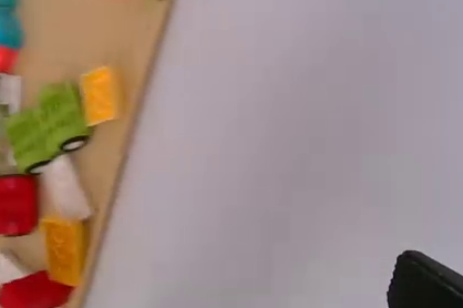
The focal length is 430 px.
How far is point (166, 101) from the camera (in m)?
0.374
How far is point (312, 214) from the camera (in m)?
0.311
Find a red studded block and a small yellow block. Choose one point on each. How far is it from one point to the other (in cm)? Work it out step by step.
Red studded block: at (29, 296), depth ≈ 37.2 cm
Small yellow block: at (63, 234), depth ≈ 38.6 cm
Offset in the image plane ≈ 5.7 cm
Depth offset = 38.6 - 37.2 = 1.4 cm
Straight-line distance = √(offset in the image plane² + depth offset²) = √(5.7² + 1.4²) = 5.9 cm
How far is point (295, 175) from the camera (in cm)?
31.8
